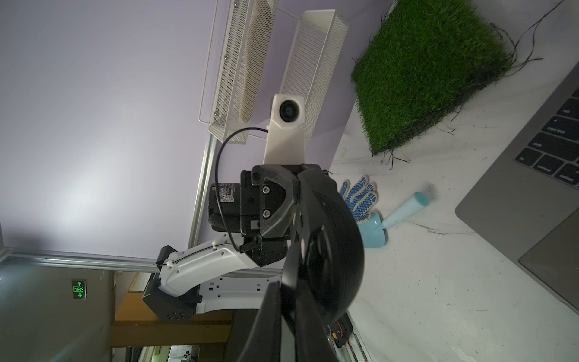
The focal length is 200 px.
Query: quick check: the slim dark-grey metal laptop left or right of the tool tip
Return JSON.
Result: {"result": "right"}
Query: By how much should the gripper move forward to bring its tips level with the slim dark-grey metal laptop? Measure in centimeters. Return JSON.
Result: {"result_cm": 14.2}
